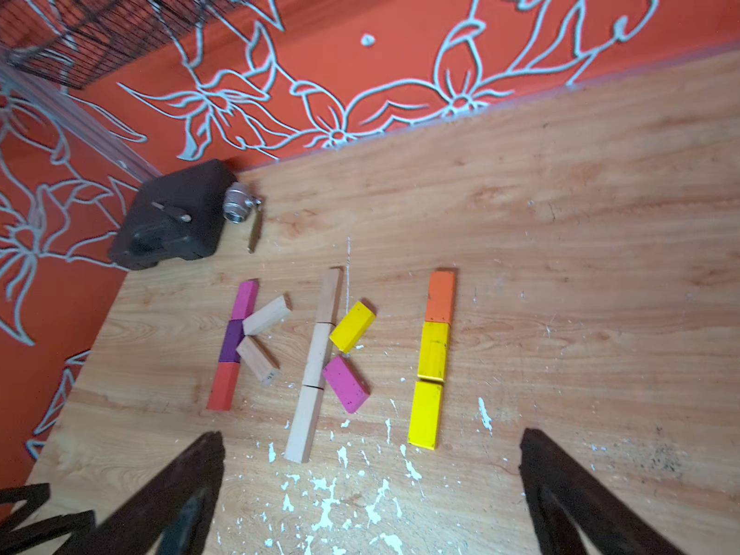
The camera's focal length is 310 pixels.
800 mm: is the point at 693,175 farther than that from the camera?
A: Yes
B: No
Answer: B: No
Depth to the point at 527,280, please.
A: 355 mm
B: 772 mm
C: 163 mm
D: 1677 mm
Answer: A: 355 mm
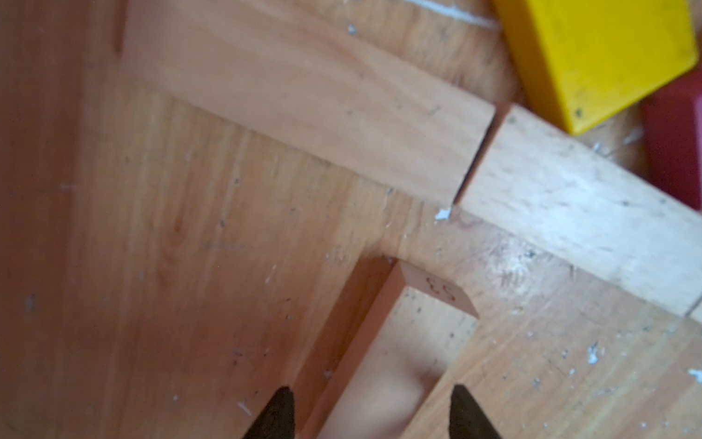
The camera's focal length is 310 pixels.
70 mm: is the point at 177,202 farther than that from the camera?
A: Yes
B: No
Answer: A: Yes
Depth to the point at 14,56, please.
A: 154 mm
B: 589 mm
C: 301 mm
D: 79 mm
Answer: D: 79 mm
